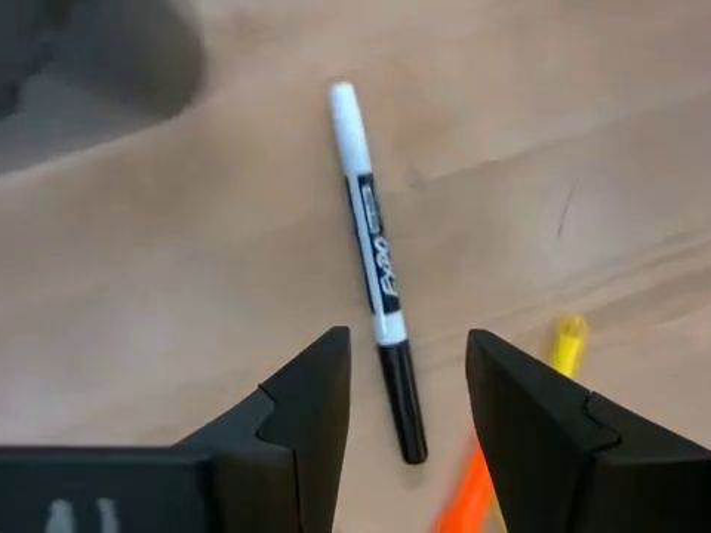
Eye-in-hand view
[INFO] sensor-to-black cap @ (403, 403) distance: 0.175 m
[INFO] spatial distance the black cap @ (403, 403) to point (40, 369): 0.133 m
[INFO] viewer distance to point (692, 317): 0.178 m
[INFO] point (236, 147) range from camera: 0.169 m
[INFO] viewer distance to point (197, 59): 0.165 m
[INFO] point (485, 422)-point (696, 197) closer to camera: point (485, 422)
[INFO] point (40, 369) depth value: 0.177 m
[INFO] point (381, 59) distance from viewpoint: 0.166 m
